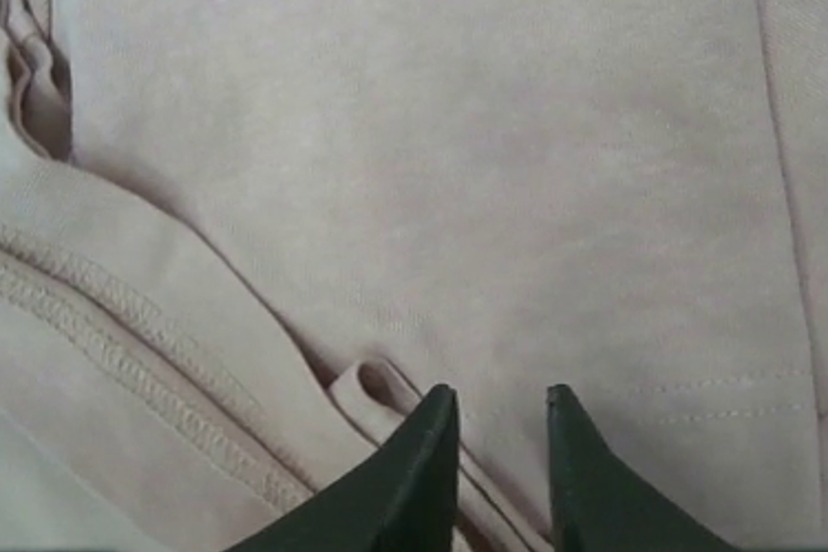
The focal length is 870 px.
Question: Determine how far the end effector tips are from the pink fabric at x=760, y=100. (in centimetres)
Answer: ~6.8 cm.

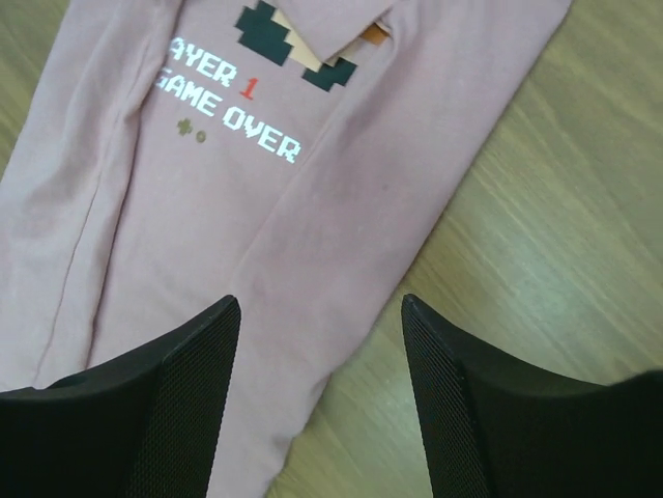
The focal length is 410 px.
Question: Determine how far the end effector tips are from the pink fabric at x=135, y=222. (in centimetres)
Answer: ~18.8 cm.

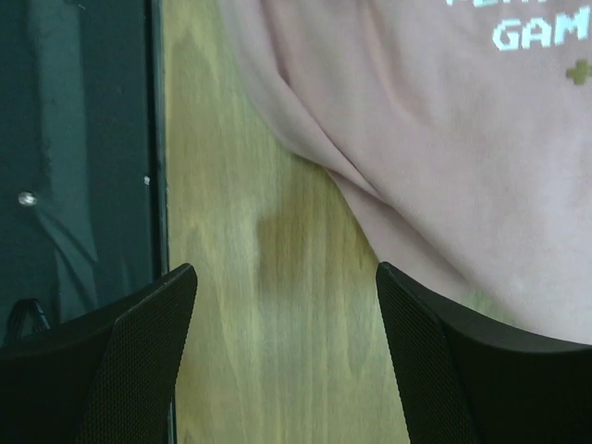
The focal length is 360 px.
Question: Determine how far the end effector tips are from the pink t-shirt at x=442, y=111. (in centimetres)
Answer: ~11.5 cm.

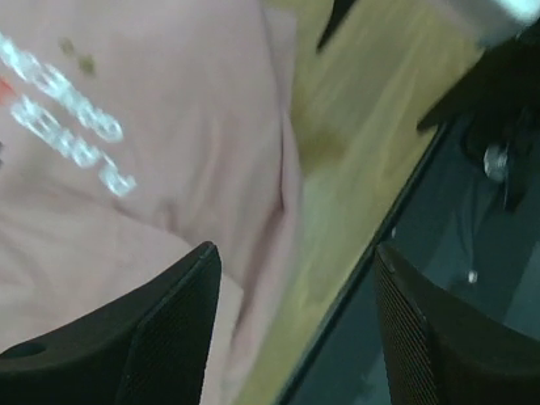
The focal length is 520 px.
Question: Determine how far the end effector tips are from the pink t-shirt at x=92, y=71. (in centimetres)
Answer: ~21.1 cm.

